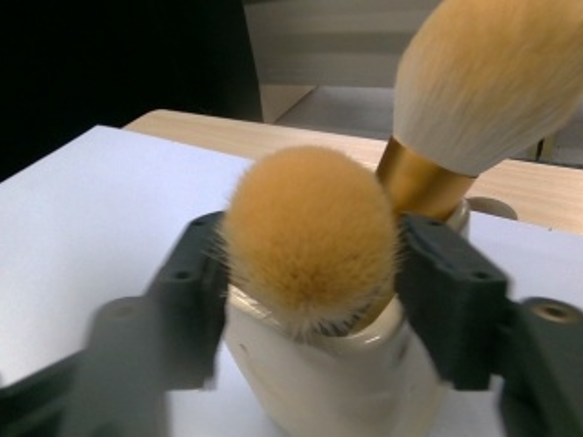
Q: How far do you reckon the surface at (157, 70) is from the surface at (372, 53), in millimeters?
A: Straight line: 771 millimeters.
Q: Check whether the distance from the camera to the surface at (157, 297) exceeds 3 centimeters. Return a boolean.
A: True
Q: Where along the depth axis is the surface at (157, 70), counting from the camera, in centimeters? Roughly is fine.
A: The camera is 107 centimeters from the surface at (157, 70).
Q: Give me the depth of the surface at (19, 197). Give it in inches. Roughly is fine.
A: Looks like 18 inches.
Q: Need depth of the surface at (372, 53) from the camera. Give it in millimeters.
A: Estimated at 1428 millimeters.
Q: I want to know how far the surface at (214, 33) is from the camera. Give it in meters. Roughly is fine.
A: The surface at (214, 33) sits about 1.16 meters away.
